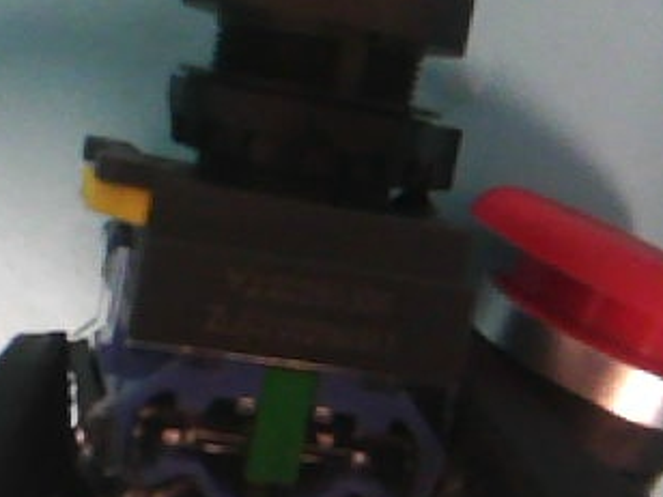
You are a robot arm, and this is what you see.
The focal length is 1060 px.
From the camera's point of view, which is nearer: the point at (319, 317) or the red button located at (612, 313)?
the point at (319, 317)
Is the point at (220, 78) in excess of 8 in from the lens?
nope
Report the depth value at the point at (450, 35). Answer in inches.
4.0 in
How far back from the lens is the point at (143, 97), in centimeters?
15.1 cm
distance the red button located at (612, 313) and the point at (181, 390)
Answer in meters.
0.059 m
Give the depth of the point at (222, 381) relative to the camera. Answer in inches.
3.8 in
